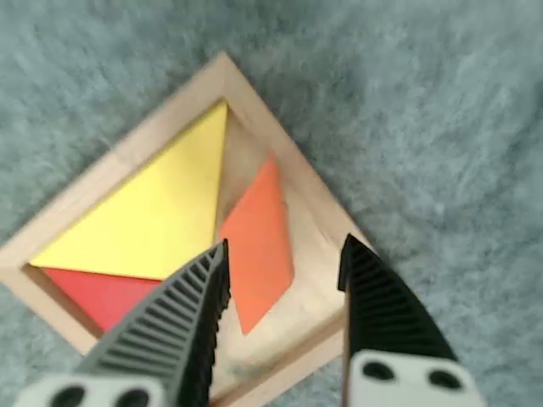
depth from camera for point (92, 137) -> 13.9 cm
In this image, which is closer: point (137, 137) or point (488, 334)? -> point (137, 137)
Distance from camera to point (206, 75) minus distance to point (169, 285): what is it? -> 2.1 cm
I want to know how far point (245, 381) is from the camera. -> 17.4 cm
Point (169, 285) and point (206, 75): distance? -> 6.5 cm
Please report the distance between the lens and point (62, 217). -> 14.0 cm
